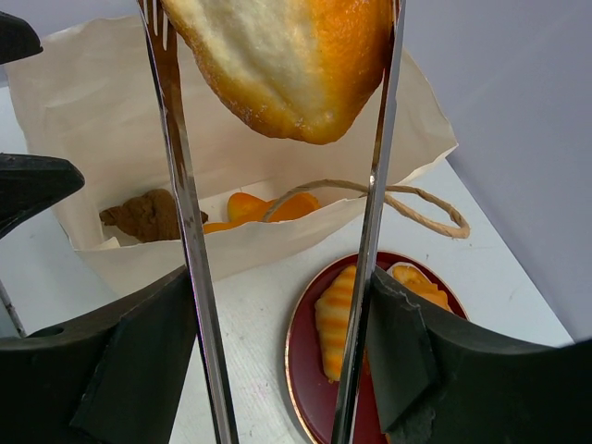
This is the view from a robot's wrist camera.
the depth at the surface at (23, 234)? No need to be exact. The depth is 17 in.
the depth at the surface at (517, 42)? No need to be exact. The depth is 20 in.
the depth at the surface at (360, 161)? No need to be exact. The depth is 15 in.
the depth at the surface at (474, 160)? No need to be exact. The depth is 25 in.
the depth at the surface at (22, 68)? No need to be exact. The depth is 8 in.
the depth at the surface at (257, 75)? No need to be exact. The depth is 5 in.
